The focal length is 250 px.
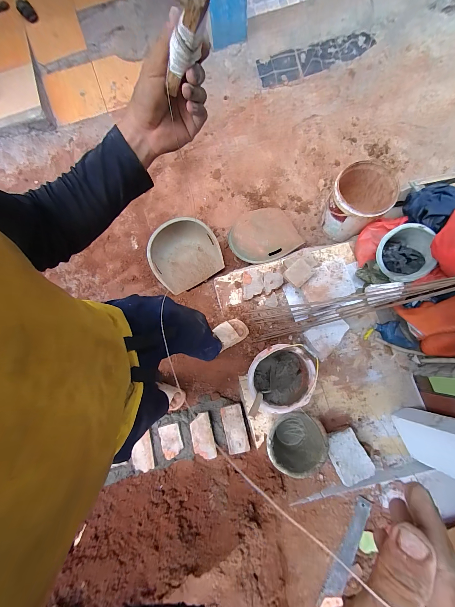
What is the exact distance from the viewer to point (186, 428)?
1282mm

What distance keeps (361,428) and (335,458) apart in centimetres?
21.5

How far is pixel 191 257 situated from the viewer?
62.65 inches

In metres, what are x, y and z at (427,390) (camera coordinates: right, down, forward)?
(0.943, 0.411, 1.158)

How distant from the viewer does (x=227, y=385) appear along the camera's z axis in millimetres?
1321

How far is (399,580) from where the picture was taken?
0.485ft

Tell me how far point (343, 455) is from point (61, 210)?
1.313 meters

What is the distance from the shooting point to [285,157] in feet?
5.685

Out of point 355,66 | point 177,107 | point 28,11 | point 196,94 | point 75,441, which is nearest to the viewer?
point 75,441

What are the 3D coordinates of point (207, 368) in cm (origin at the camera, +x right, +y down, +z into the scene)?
(-10.8, 35.4, 133.3)

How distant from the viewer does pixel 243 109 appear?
5.842 ft

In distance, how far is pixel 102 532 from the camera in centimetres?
109.3

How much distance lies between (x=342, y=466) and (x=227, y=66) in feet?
8.349

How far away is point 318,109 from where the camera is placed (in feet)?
5.976

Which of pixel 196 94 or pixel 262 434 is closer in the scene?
pixel 196 94

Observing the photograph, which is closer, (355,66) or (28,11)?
(28,11)

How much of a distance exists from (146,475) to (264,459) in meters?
0.618

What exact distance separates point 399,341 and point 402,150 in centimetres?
145.0

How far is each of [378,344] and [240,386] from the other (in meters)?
0.747

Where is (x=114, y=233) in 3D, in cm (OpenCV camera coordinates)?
(-76.7, -47.5, 166.4)

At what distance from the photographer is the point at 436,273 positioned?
3.725 feet

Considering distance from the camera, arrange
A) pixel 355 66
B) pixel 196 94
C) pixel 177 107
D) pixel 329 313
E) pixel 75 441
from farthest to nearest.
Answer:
pixel 355 66
pixel 329 313
pixel 177 107
pixel 196 94
pixel 75 441
